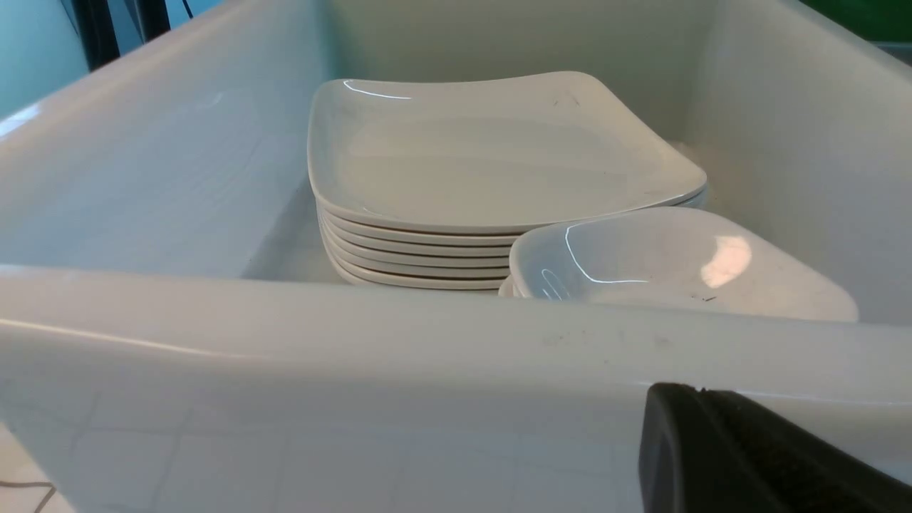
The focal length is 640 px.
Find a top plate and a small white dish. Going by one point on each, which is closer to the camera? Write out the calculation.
Top plate: pixel (508, 155), depth ≈ 45.6 cm
Small white dish: pixel (653, 257), depth ≈ 31.4 cm
Depths: 31.4 < 45.6
Answer: small white dish
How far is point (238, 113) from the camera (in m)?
0.408
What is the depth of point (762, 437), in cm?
9.6
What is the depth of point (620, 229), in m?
0.319
